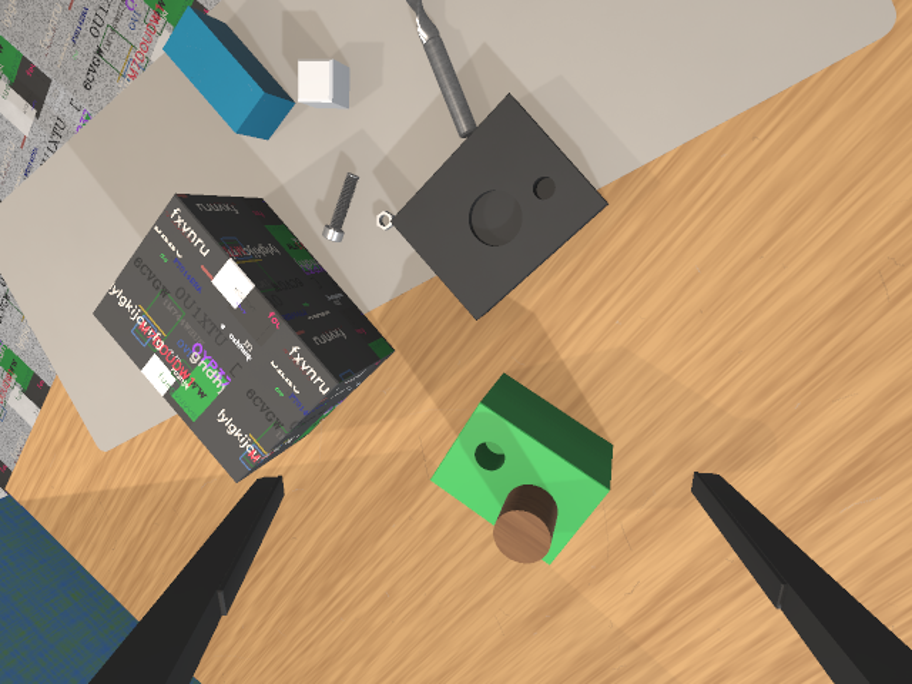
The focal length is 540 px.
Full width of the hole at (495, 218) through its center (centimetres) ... 3 cm
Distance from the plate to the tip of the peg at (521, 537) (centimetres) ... 3 cm
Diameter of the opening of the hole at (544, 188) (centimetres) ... 1 cm
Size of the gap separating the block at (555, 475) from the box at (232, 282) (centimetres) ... 6 cm
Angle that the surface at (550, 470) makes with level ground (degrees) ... 0 degrees
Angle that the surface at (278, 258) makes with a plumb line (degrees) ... 0 degrees
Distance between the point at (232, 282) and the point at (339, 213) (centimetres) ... 8 cm
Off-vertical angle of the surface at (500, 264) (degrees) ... 90 degrees
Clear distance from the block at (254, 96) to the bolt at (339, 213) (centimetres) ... 6 cm
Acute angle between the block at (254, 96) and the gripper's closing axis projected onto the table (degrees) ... 47 degrees
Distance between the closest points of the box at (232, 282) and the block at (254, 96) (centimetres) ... 4 cm
